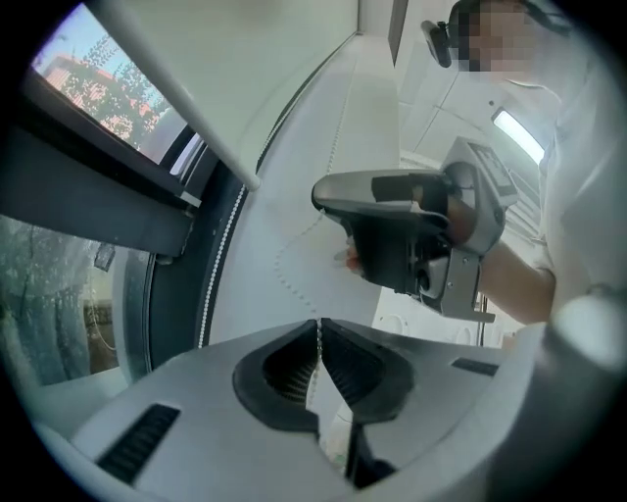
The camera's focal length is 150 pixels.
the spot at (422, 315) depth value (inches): 56
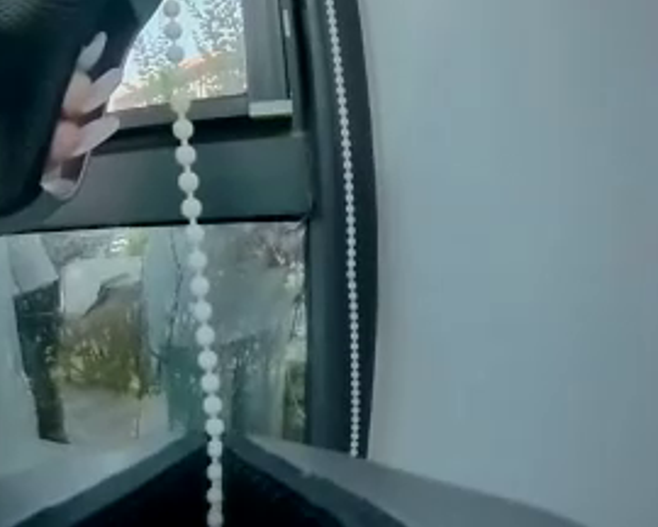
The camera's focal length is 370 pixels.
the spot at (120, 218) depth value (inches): 11
